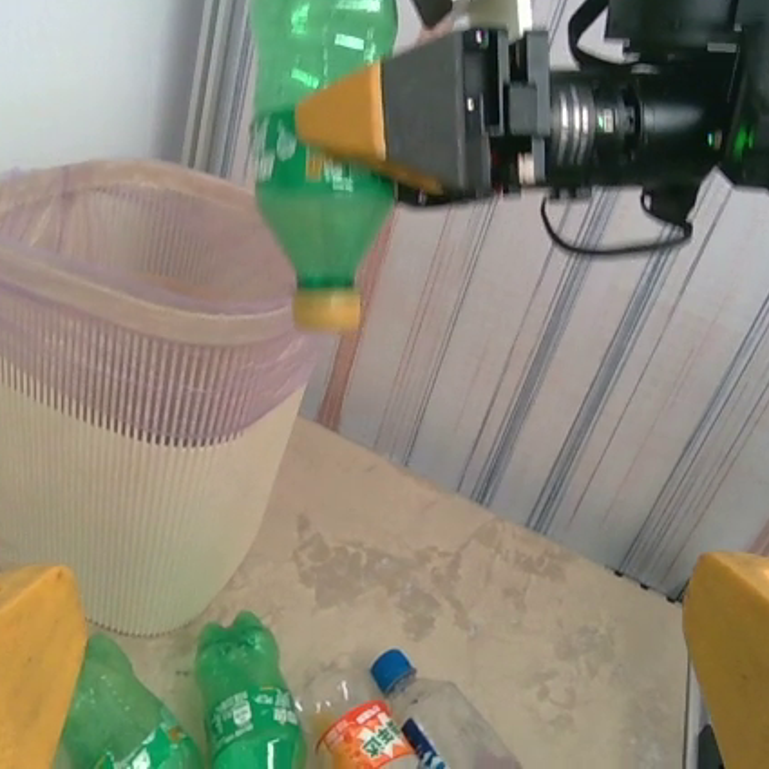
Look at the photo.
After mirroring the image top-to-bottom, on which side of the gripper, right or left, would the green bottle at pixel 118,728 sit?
Left
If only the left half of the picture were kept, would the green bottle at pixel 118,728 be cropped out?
No
